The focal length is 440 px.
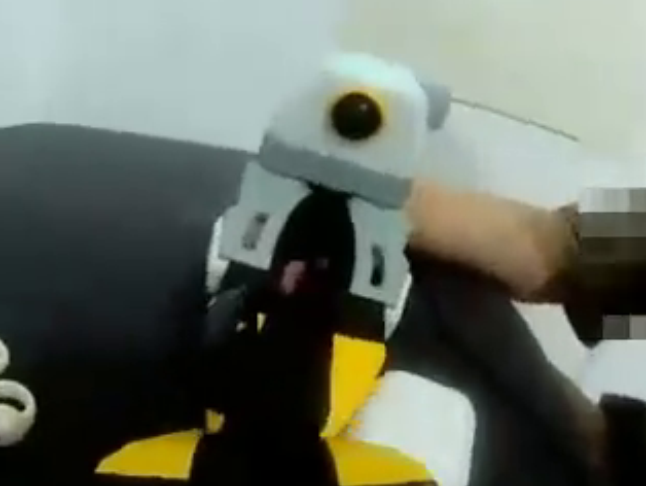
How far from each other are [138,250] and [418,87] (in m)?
0.19

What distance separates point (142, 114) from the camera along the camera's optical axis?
2.170 ft

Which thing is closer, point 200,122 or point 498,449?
point 498,449

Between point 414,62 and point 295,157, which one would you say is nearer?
point 295,157

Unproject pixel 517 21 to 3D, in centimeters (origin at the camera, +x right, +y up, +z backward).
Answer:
(33.2, 35.7, -60.2)

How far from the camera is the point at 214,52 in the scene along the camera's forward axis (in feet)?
2.05

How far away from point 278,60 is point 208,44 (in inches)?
4.54

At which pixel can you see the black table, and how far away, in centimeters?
[7,223], 24.7 centimeters

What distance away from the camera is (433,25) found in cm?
61.1

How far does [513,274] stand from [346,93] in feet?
0.72

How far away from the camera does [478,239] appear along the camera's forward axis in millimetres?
322

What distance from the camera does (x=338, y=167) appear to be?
0.20 meters

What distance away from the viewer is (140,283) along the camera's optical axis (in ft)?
0.72

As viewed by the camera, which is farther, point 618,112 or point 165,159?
point 618,112

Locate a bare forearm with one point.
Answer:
(490,233)

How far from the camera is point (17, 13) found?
19.42 inches

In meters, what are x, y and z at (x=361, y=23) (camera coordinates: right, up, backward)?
(0.067, 0.336, -0.612)

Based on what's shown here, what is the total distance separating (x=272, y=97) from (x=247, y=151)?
94 mm

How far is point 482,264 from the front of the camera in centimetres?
32.5
